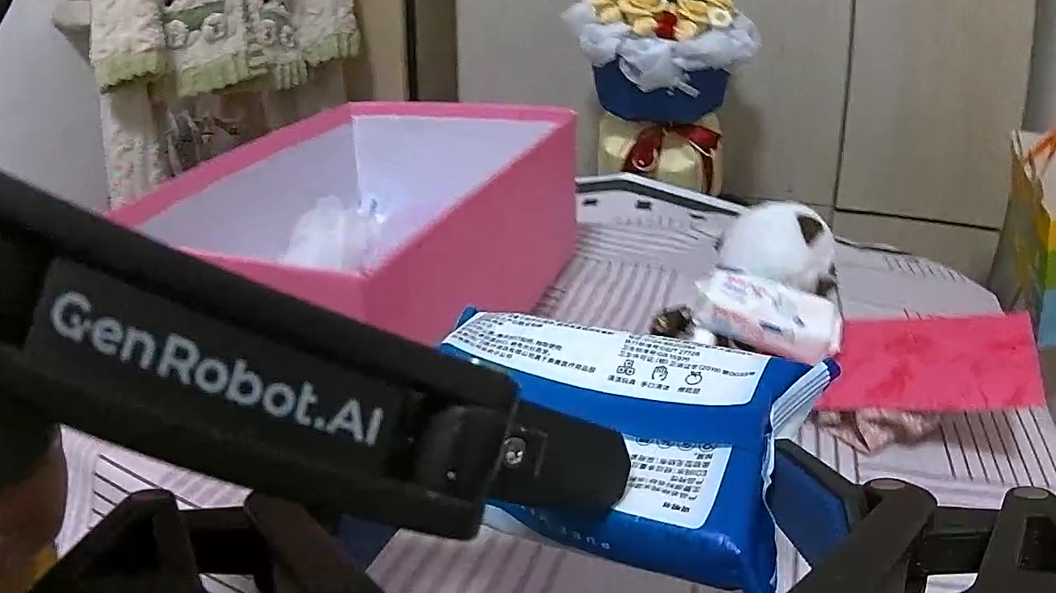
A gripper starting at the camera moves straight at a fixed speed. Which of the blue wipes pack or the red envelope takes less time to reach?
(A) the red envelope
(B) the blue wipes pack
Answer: B
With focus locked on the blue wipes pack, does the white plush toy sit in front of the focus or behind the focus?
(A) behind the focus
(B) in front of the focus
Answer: A
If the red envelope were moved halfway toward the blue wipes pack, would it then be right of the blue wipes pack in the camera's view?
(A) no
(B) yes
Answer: B
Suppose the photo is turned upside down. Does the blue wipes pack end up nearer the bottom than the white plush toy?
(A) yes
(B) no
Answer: B
